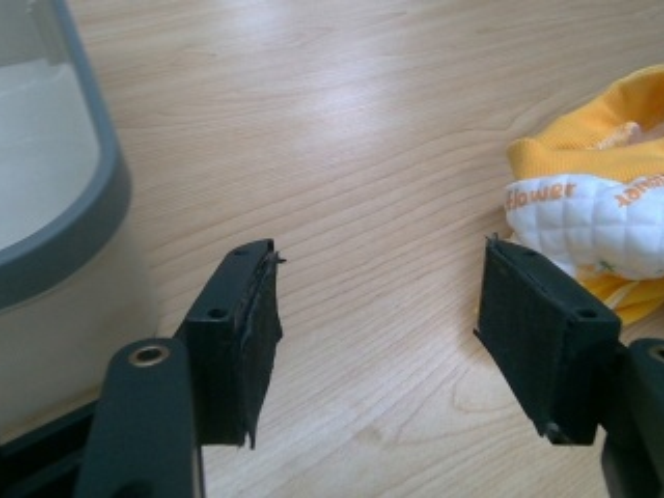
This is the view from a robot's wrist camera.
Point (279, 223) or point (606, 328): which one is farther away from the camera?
Point (279, 223) is deeper.
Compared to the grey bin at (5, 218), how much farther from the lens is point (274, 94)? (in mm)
Roughly 74 mm.
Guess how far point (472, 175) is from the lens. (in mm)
Around 262 mm.
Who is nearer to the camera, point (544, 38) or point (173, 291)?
Point (173, 291) is nearer the lens.
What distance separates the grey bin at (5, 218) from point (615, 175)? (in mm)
About 286 mm, straight-line.
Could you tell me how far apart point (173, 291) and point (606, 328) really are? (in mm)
I get 179 mm.
